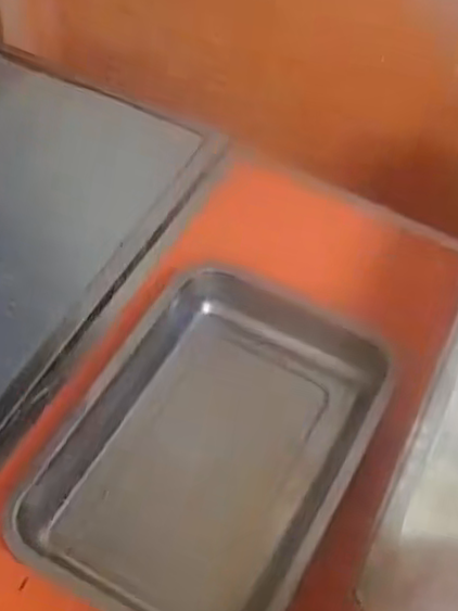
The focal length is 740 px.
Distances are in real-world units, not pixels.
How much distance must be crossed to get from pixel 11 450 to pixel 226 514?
185 millimetres

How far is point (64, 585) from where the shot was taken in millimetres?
530

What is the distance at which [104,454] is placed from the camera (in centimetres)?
59.4

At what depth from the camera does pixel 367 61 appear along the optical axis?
0.891 metres

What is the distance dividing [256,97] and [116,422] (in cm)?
52.0

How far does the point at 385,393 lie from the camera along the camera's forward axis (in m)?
0.600

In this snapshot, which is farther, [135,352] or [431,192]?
[431,192]

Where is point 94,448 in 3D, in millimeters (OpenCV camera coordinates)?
(-109, 117, 590)

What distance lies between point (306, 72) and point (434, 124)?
0.169 metres

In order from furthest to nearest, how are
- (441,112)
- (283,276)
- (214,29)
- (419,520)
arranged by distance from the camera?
(214,29) > (441,112) > (283,276) > (419,520)

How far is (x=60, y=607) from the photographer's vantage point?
522 mm

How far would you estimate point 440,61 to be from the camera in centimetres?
84.8

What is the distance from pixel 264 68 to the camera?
948 mm

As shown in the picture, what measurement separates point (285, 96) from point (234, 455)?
0.530m

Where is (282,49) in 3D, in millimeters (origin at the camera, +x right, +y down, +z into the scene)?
(64, -305, 929)

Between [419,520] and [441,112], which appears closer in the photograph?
[419,520]

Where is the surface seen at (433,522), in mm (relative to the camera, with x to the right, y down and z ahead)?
(157, 167, 562)

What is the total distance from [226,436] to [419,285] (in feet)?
0.870

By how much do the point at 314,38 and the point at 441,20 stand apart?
148 mm

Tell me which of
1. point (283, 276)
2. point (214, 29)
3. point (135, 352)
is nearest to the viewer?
point (135, 352)

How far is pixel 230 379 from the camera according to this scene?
1.945ft

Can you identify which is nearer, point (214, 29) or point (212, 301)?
point (212, 301)

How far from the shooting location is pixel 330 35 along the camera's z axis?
2.961 feet
